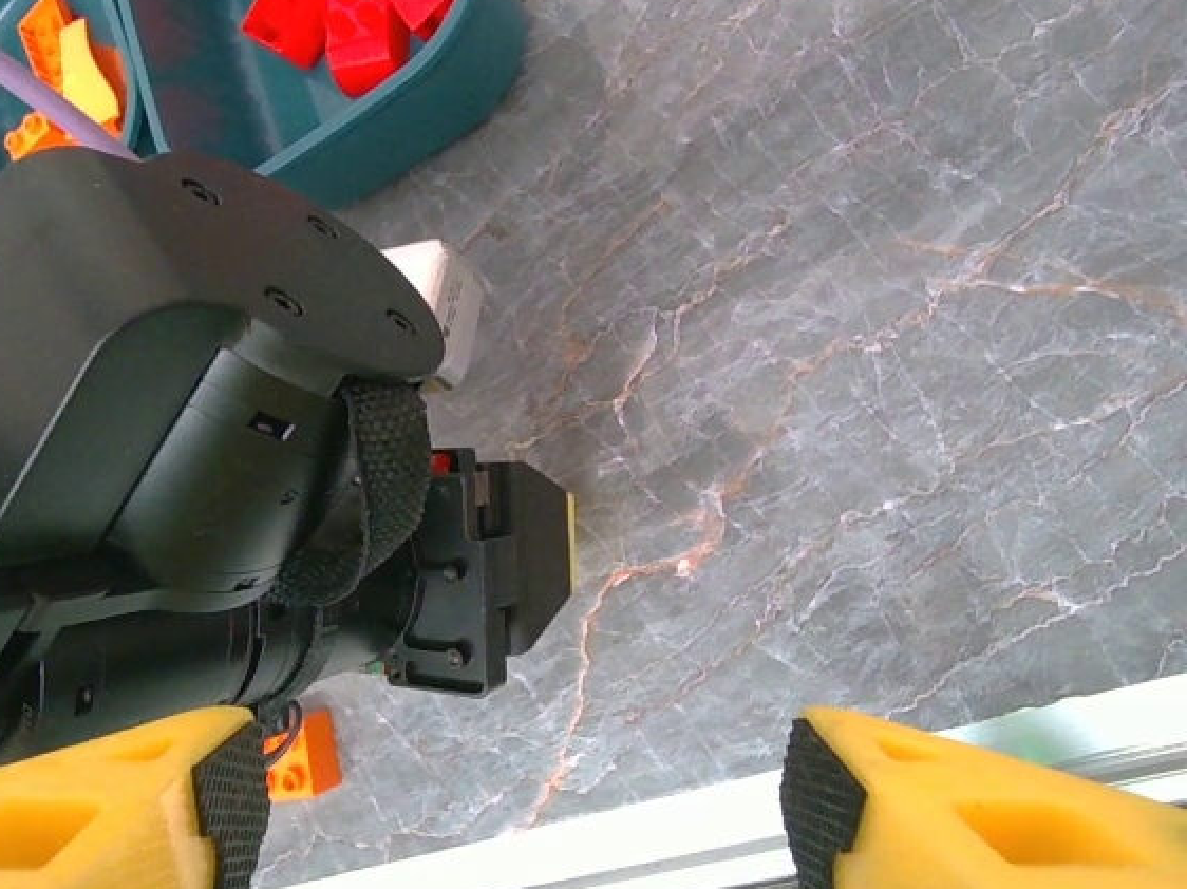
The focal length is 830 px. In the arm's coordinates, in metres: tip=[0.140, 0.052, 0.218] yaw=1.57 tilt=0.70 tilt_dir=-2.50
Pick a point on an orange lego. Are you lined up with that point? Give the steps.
Orange lego: at (307, 773)
Where the gripper would land if lowered vertically: (799, 587)
Gap right in the picture ≈ -0.195 m
Gap up in the picture ≈ -0.083 m
Picture right, in the arm's axes = (cos(yaw), sin(yaw)) = (cos(1.57), sin(1.57)) = (0.001, 1.000)
Picture up, in the arm's axes = (-sin(yaw), cos(yaw)) = (-1.000, 0.001)
Move = gap right × picture right + gap up × picture up = -0.195 × (0.001, 1.000) + (-0.083) × (-1.000, 0.001) = (0.083, -0.195) m
Target = tip + move = (0.140, 0.052) + (0.083, -0.195) = (0.223, -0.143) m
Length of the move = √(0.083² + (-0.195)²) = 0.212 m
Lined up (within 0.02 m)? 0.212 ≥ 0.02, so no
